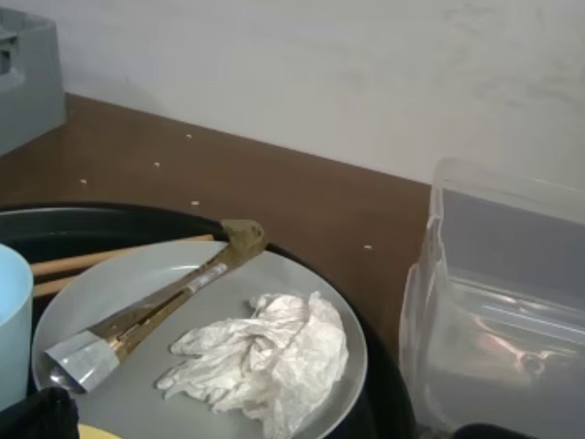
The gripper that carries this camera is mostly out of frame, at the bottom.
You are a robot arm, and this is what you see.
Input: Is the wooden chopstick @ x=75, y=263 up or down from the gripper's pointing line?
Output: Down.
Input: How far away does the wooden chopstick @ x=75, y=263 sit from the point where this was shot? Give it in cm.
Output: Approx. 36.3 cm.
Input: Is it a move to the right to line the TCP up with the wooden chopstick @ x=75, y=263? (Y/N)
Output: N.
